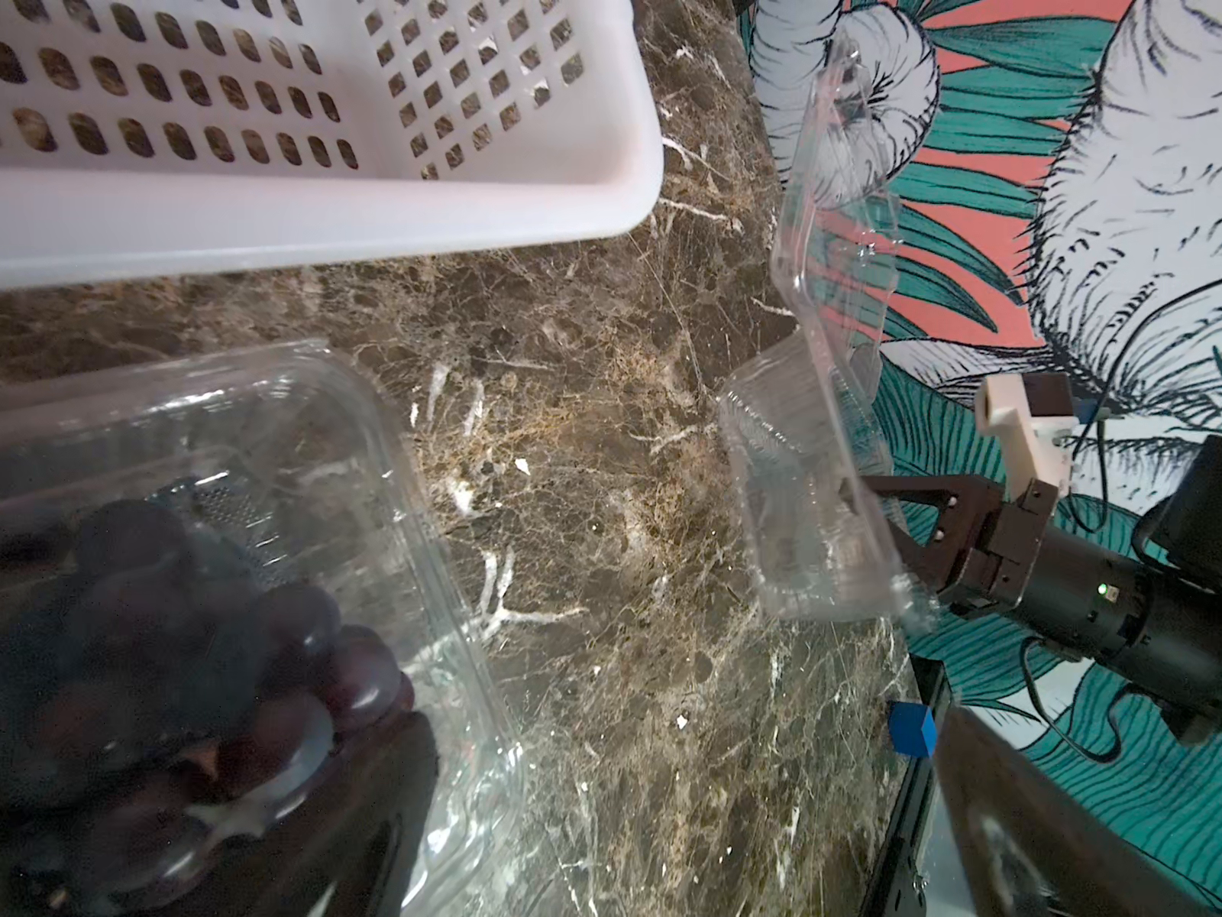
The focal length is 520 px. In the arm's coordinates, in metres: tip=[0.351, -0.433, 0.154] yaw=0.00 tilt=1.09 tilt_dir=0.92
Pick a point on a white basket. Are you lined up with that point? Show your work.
White basket: pixel (182, 135)
Going straight down, the gripper lands at: (388, 685)
Error right in the image: about -0.088 m
Error up in the image: about 0.152 m
Image right, in the arm's axes = (cos(yaw), sin(yaw)) = (cos(0.00), sin(0.00)) = (1.000, 0.000)
Image up, in the arm's axes = (-sin(yaw), cos(yaw)) = (0.000, 1.000)
Move = error right * image right + error up * image up = -0.088 * (1.000, 0.000) + 0.152 * (0.000, 1.000) = (-0.088, 0.152) m
New position = tip + move = (0.351, -0.433) + (-0.088, 0.152) = (0.263, -0.281) m
Length of the move = sqrt((-0.088)^2 + 0.152^2) = 0.176 m
Lined up (within 0.02 m)? 0.176 >= 0.02, so no
